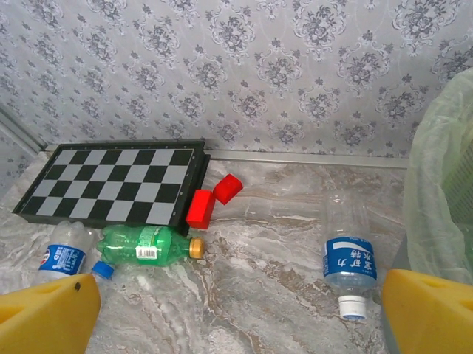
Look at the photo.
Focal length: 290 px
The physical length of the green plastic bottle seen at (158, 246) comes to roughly 163 mm.
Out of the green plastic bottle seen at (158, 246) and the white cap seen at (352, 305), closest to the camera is the white cap.
